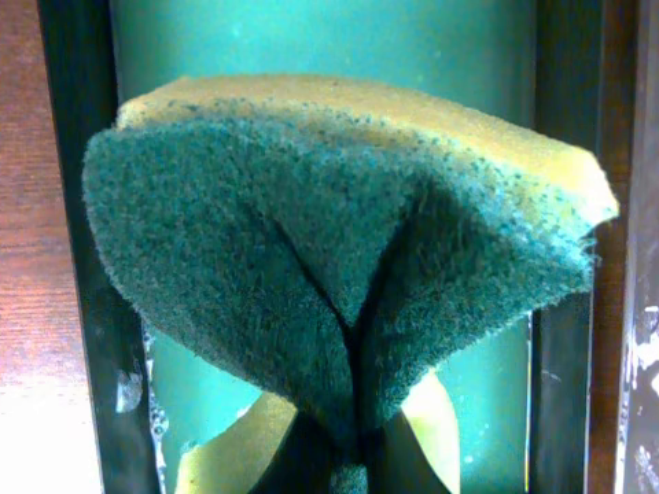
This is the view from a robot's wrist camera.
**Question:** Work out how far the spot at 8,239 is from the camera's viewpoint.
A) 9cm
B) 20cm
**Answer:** B

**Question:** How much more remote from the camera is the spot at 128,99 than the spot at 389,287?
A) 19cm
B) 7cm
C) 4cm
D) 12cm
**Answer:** D

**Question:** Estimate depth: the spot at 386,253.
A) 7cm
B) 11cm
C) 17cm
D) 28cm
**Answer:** A

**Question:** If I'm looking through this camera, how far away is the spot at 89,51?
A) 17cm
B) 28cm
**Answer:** A

